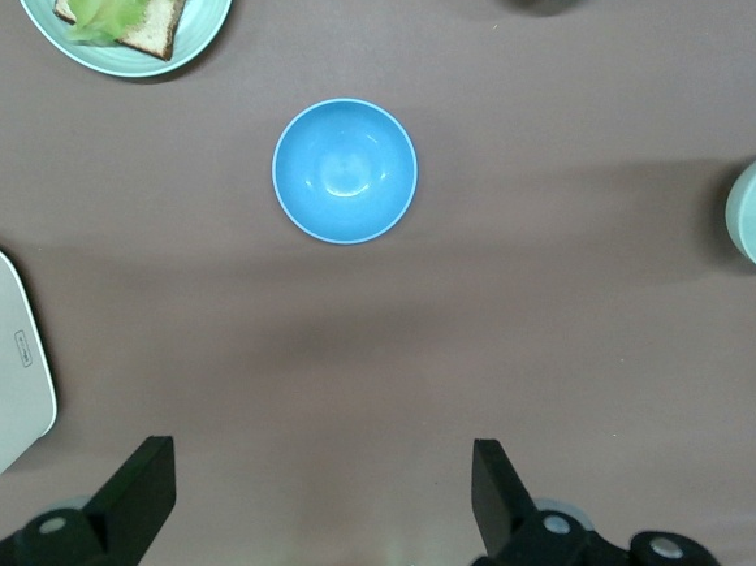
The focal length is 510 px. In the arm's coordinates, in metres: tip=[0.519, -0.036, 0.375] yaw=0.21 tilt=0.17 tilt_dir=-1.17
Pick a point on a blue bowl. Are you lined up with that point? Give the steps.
Blue bowl: at (346, 171)
Spot straight below the gripper: (335, 235)
Offset right in the image ≈ 0.012 m
Offset up in the image ≈ 0.059 m
Image right, in the arm's axes = (cos(yaw), sin(yaw)) = (cos(0.21), sin(0.21)) = (0.978, 0.208)
Image up, in the arm's axes = (-sin(yaw), cos(yaw)) = (-0.208, 0.978)
Move = offset right × image right + offset up × image up = 0.012 × (0.978, 0.208) + 0.059 × (-0.208, 0.978) = (-0.001, 0.060) m
Target = tip + move = (0.519, -0.036) + (-0.001, 0.060) = (0.518, 0.024) m
Length of the move = √((-0.001)² + 0.060²) = 0.060 m
Lined up (within 0.02 m)? 0.060 ≥ 0.02, so no
